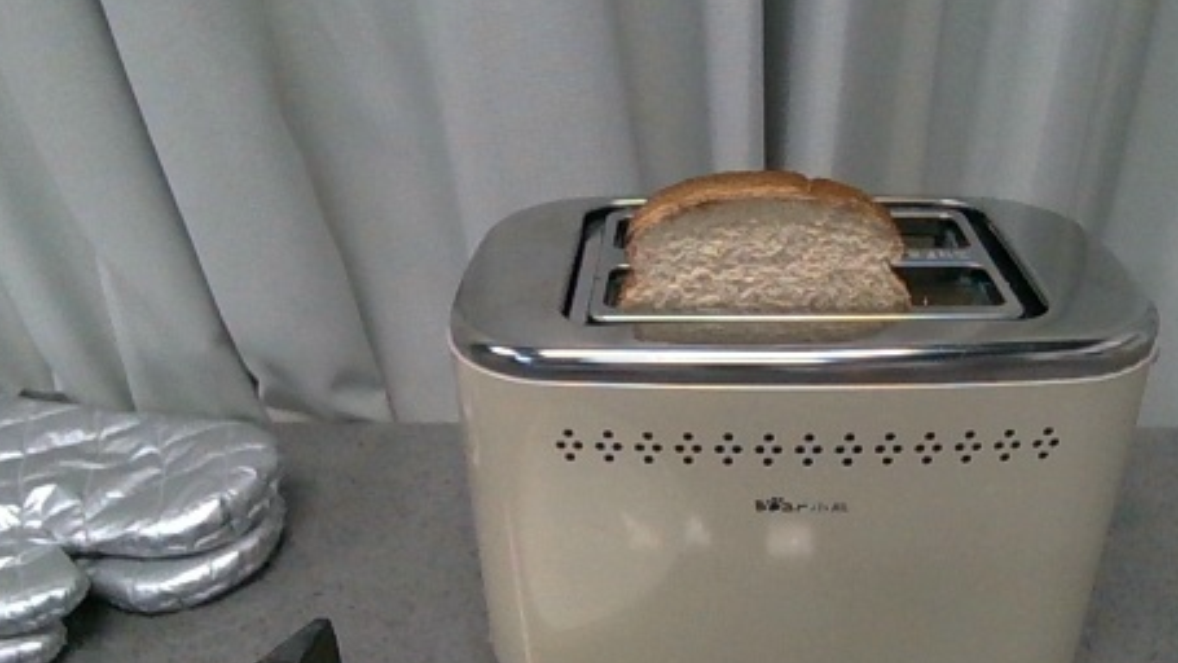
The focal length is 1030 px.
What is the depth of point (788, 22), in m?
0.545
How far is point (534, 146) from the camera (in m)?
0.545
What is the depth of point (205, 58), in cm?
52.1
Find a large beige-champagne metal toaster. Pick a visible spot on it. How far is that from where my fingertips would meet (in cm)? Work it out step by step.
Where the fingertips would meet: pixel (747, 647), depth ≈ 10.0 cm
Large beige-champagne metal toaster: pixel (801, 534), depth ≈ 36.8 cm
Forward = object depth - fingertip depth = 36.8 - 10.0 = 26.8 cm
Right of the fingertips ≈ 4.0 cm
Down from the fingertips ≈ 2.0 cm
Total distance = √(forward² + right² + down²) = √(26.8² + 4.0² + 2.0²) = 27.2 cm
